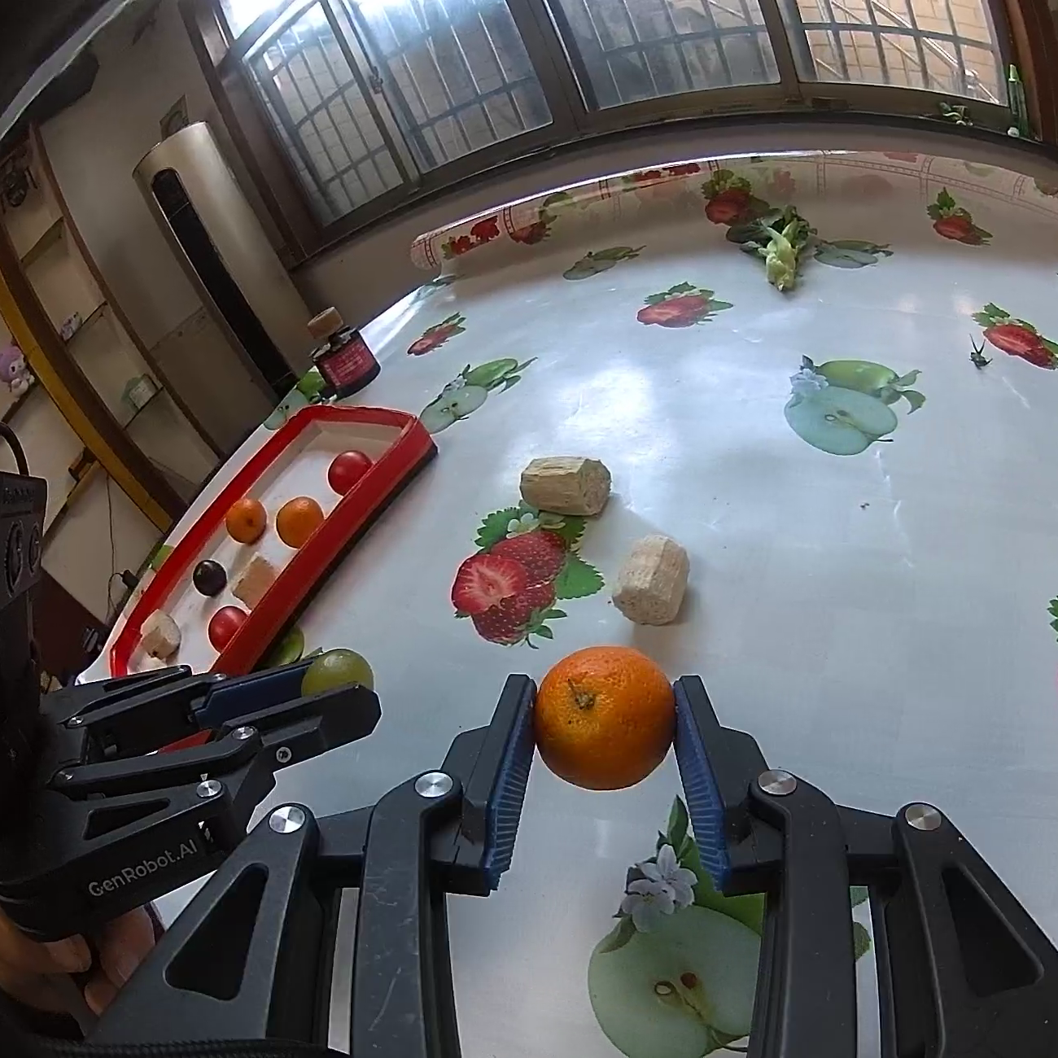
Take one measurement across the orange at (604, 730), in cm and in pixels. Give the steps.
Actual size ≈ 3.3 cm
Opposite edges: (604, 646), (604, 789)
Size in pixels = 789 - 646 = 143 px
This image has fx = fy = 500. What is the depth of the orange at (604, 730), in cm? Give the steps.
Distance from the camera = focal length · actual size / size in pixels = 500 · 3.3 / 143 = 11.5 cm
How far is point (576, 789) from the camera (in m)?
0.158
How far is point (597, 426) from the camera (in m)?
0.280
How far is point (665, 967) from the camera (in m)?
0.112
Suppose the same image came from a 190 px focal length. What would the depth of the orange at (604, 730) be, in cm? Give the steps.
Distance from the camera = focal length · actual size / size in pixels = 190 · 3.3 / 143 = 4.4 cm
